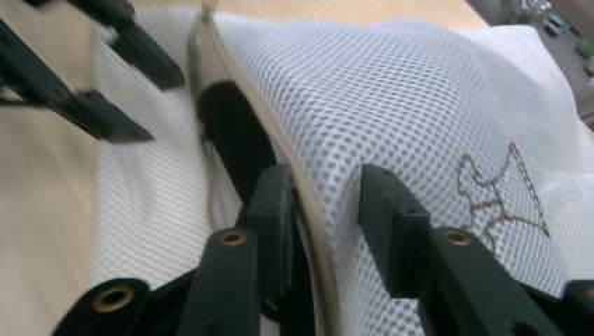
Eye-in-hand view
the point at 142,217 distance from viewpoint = 19.1 cm
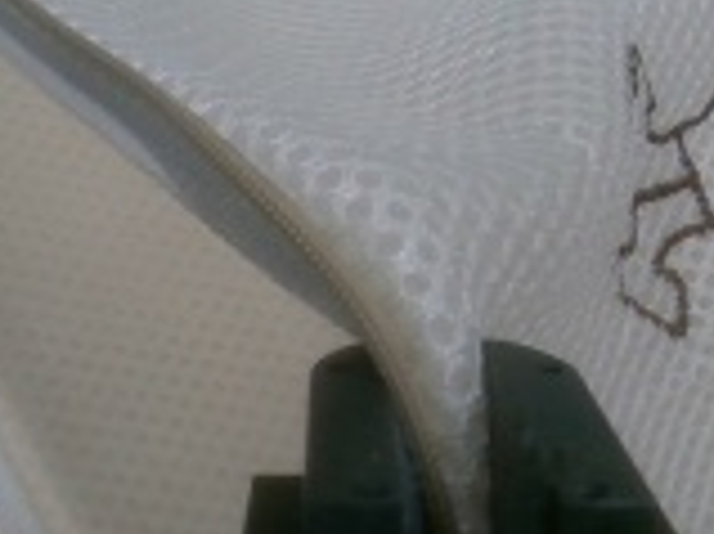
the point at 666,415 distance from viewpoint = 18.9 cm
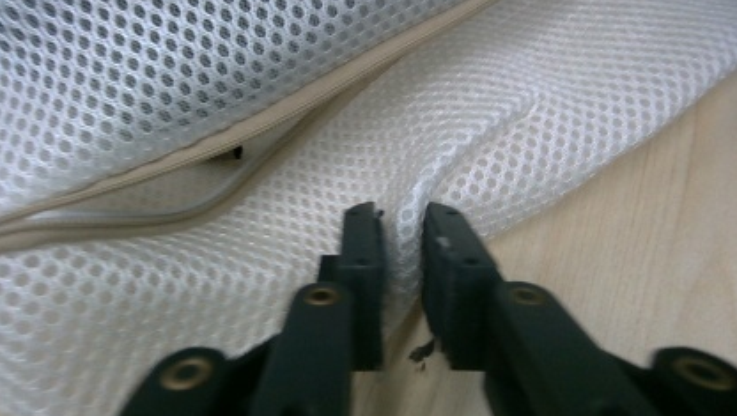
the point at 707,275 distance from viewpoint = 11.1 cm
